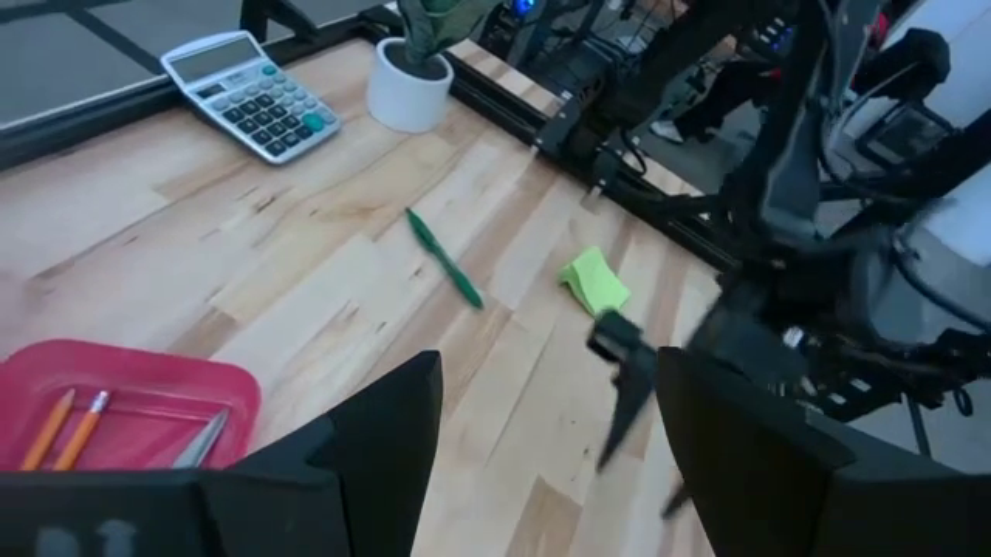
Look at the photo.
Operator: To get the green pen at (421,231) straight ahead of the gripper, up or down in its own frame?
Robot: Down.
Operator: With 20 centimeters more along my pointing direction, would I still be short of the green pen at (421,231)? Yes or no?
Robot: Yes.
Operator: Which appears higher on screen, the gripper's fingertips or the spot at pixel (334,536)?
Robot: The gripper's fingertips.
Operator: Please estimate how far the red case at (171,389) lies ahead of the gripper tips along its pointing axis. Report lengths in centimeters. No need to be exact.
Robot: 20 centimeters.
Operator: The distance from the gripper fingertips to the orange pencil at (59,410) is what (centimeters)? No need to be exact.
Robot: 36 centimeters.
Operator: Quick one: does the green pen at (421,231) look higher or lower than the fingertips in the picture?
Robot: Higher.
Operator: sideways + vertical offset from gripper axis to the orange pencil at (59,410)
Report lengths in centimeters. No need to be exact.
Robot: Left: 29 centimeters, down: 13 centimeters.
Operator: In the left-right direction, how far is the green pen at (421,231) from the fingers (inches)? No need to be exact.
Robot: Left: 4 inches.
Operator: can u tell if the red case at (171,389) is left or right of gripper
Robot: Left.
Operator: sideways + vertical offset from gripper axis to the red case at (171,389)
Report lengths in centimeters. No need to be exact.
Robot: Left: 24 centimeters, down: 13 centimeters.
